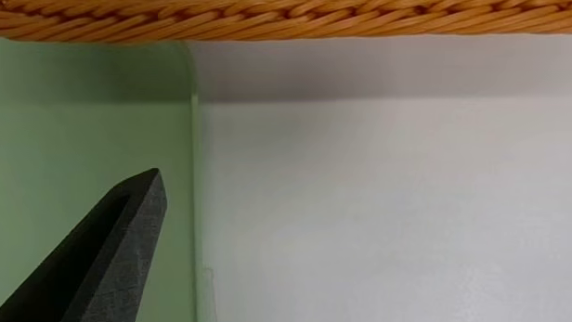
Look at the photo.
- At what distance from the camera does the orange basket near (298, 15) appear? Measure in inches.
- 8.9 inches
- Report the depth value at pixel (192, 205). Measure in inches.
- 12.3 inches
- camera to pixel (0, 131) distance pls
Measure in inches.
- 12.6 inches
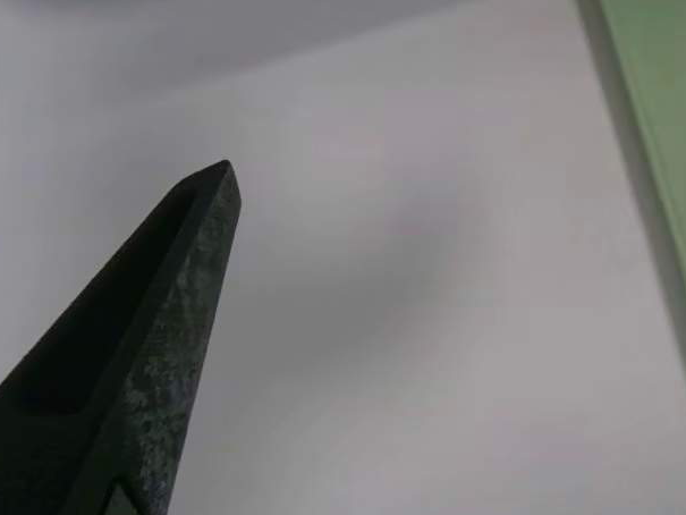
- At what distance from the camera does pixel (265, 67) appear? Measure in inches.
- 12.5 inches
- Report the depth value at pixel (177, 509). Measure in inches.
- 12.0 inches
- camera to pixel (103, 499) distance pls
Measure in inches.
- 3.1 inches
